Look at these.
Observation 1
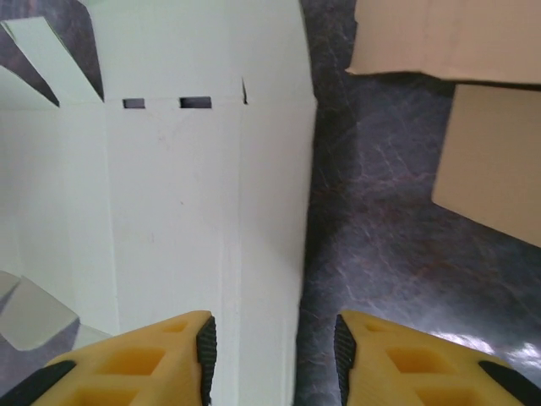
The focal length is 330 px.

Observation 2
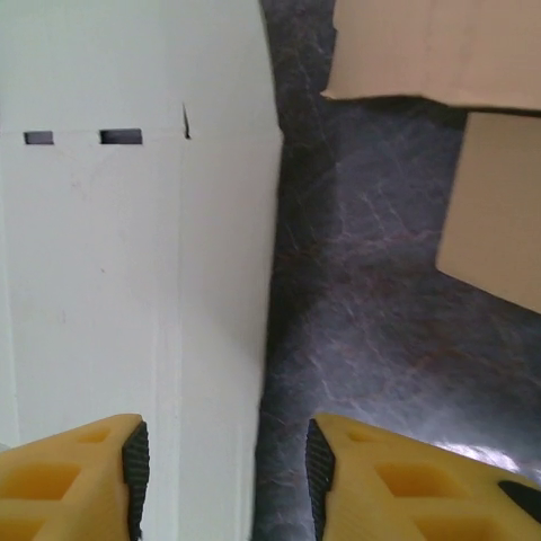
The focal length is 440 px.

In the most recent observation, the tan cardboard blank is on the right.
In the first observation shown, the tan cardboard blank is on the right.
